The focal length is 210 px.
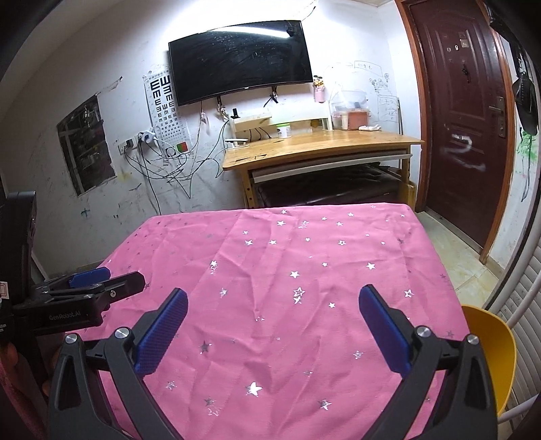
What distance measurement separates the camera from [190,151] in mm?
1356

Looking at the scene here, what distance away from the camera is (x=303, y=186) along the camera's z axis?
117.9 cm

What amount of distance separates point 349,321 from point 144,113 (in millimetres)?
1693

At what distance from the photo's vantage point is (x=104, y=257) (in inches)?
64.67

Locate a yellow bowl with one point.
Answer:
(490,355)

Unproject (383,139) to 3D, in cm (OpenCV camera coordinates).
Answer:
(61.9, -50.5, 94.3)

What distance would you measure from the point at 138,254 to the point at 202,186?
1.267m

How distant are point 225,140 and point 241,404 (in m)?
1.361

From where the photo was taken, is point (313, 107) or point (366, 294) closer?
point (366, 294)

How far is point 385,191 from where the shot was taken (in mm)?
1092

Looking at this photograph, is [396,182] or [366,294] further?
[396,182]

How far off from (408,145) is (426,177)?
73.5 centimetres

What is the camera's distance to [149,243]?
35.4 cm

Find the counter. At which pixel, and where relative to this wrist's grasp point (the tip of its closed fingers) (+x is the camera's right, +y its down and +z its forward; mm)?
[304, 271], offset (36, 10, 105)

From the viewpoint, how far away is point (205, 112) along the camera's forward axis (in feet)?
4.068

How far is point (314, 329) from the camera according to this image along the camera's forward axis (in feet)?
0.548

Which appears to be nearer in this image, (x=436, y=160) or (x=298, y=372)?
(x=298, y=372)

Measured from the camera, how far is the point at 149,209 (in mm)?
1505

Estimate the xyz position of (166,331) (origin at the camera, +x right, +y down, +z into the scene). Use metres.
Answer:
(-0.050, 0.048, 0.081)
